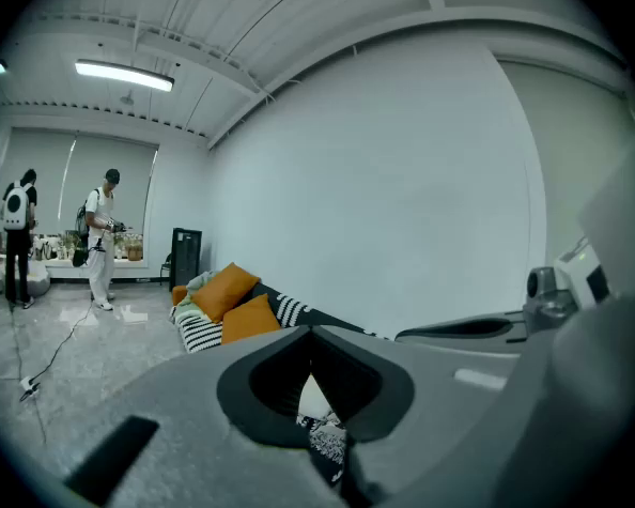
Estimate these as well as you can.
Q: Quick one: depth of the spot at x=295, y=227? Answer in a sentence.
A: The picture puts the spot at x=295, y=227 at a depth of 1.19 m.
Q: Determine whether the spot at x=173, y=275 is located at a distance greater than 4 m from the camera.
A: no
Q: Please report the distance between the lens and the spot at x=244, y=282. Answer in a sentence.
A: The estimated depth of the spot at x=244, y=282 from the camera is 1.31 m.
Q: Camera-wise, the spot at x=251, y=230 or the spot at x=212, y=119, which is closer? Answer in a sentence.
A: Measured from the camera, the closer of the spot at x=251, y=230 and the spot at x=212, y=119 is the spot at x=251, y=230.
